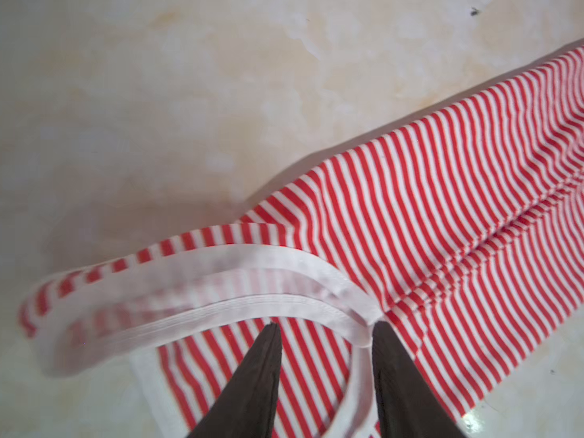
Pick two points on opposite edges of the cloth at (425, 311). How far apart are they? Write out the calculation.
Physical size ≈ 20.3 cm
Edges: (353, 148), (469, 409)
Size in pixels = sqrt((469 - 353)^2 + (409 - 148)^2) = 286 px
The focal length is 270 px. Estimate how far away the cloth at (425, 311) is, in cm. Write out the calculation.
Distance from the camera = focal length * physical size / size in pixels = 270 * 20.3 / 286 = 19.2 cm
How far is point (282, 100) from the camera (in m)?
0.172
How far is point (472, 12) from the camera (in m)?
0.211
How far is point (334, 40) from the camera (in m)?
0.181
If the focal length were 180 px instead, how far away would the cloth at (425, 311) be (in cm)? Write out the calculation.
Distance from the camera = focal length * physical size / size in pixels = 180 * 20.3 / 286 = 12.8 cm
